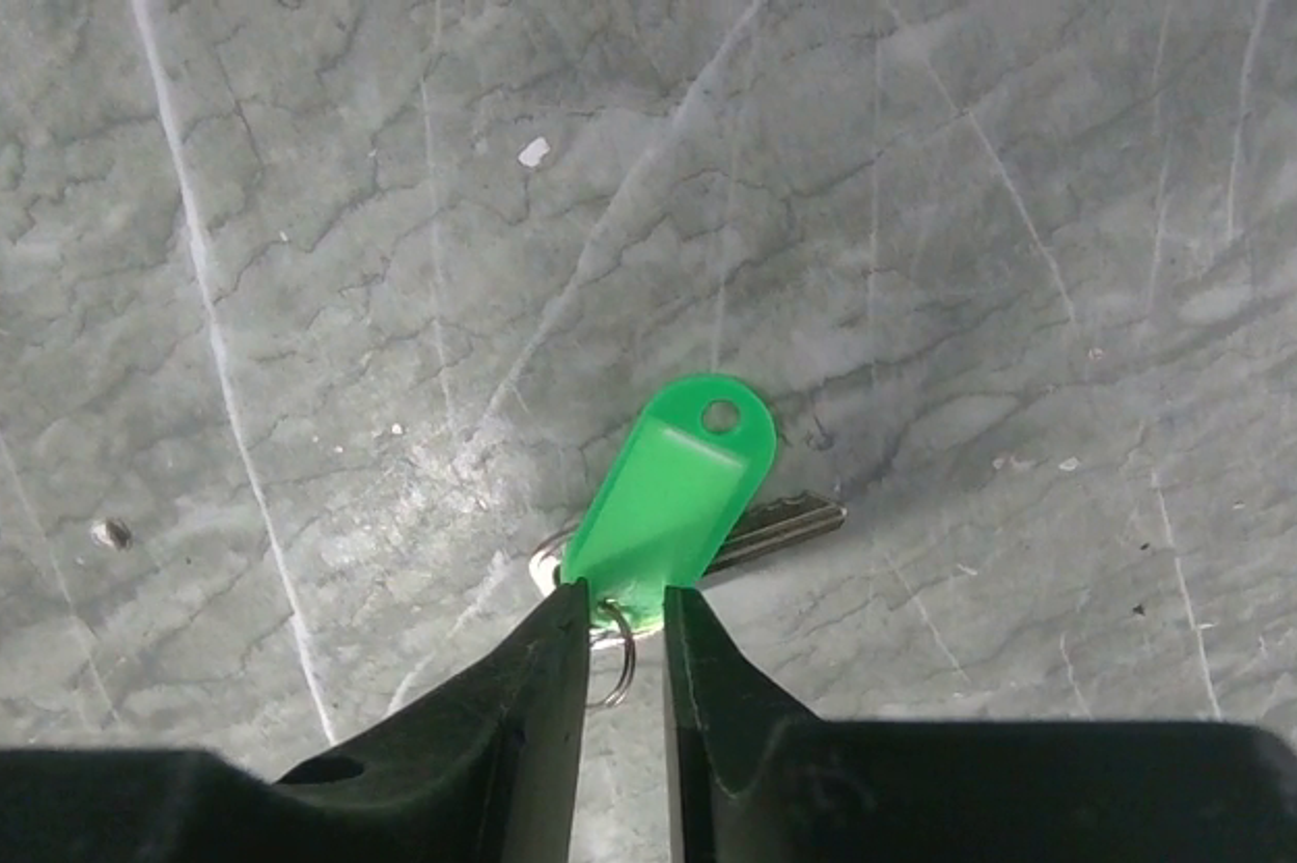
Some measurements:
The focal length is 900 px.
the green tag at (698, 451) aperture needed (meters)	0.021
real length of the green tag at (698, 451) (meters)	0.042
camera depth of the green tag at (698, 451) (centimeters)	13.6
